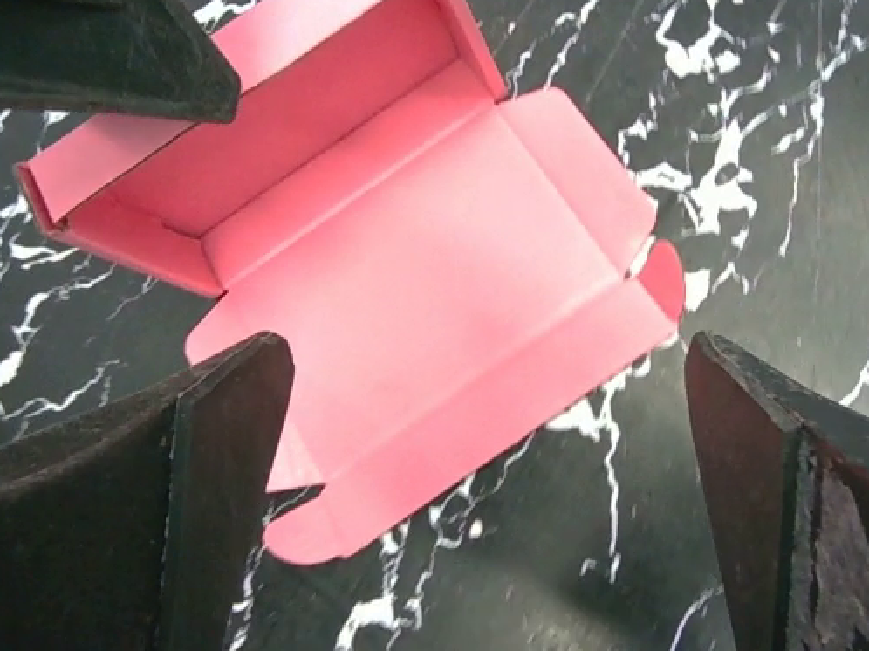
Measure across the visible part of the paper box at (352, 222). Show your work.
Physical size ≈ 14.3 cm
Opposite edges: (221, 30), (506, 446)
Size in pixels = sqrt((506 - 221)^2 + (446 - 30)^2) = 504 px
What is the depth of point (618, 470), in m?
0.227
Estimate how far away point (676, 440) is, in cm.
22.6
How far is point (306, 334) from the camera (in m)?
0.256
